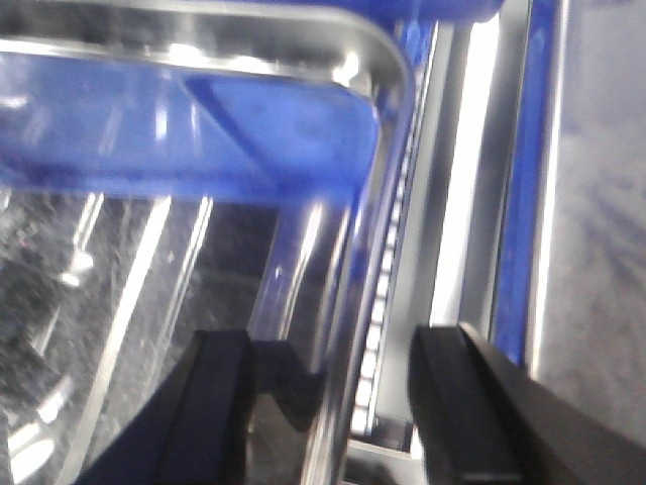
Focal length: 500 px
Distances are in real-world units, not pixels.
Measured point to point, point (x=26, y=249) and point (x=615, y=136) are 271 mm apart.
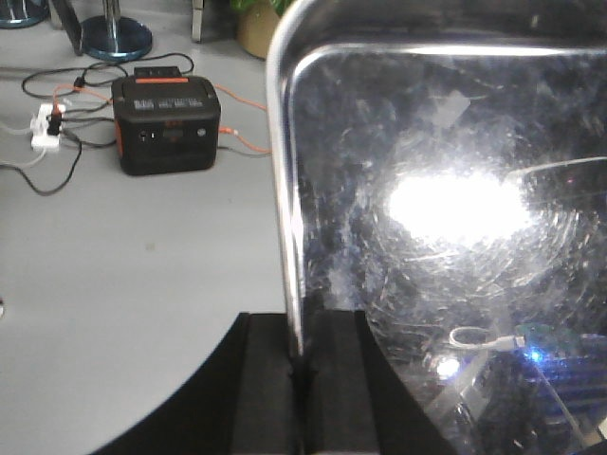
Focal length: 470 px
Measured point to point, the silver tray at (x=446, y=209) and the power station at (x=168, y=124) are 1635 mm apart.
